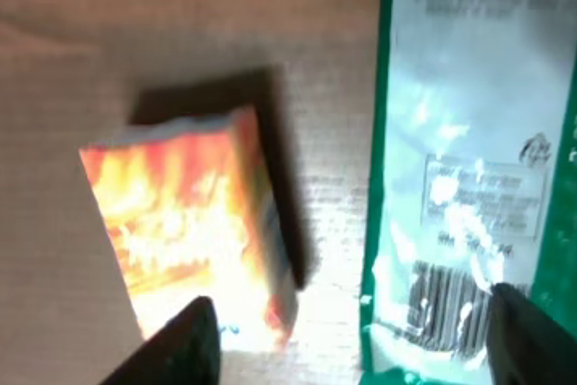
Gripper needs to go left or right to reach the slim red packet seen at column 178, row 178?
left
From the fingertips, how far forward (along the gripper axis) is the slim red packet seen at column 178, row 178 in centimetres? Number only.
6.0
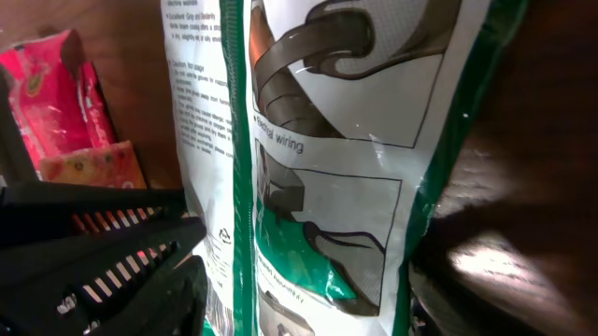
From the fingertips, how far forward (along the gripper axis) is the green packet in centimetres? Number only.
0.9
